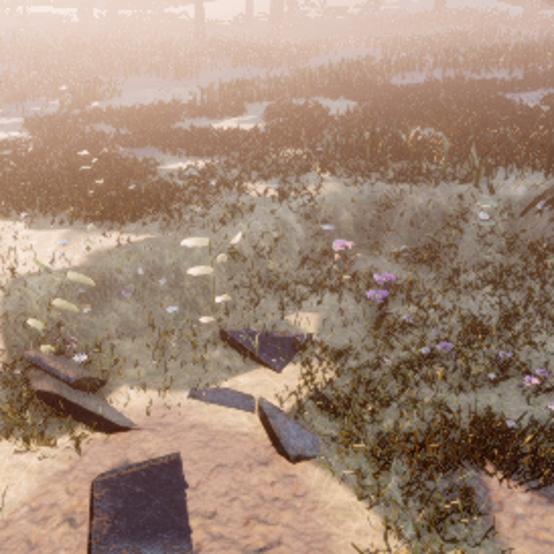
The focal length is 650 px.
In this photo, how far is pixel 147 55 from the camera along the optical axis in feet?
150

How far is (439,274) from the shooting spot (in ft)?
44.2

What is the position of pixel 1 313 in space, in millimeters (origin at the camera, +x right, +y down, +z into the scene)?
(-4529, 604, 10057)

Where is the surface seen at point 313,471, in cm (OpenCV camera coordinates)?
(39, 233, 780)

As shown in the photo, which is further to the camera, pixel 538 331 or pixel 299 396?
pixel 538 331

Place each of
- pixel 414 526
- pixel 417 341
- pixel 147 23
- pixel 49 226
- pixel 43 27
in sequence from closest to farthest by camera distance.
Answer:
pixel 414 526 < pixel 417 341 < pixel 49 226 < pixel 43 27 < pixel 147 23

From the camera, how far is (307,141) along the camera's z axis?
20.3 m

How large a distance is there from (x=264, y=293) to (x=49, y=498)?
608cm

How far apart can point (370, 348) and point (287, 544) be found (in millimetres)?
4447

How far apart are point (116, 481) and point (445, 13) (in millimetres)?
75009

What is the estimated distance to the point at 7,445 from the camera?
8127mm

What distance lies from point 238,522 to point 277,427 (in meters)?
1.57

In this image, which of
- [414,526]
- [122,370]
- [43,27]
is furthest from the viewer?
[43,27]

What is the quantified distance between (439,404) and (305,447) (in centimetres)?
201

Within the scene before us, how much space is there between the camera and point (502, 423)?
314 inches

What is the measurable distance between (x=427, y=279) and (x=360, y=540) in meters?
7.28

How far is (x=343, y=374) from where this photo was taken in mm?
9700

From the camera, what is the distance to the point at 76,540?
6.64 m

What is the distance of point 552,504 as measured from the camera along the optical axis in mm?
7405

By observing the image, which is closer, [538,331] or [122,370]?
[122,370]

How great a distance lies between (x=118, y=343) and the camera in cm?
1051

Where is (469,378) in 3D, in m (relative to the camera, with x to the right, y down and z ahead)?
(2.69, 1.48, 9.79)
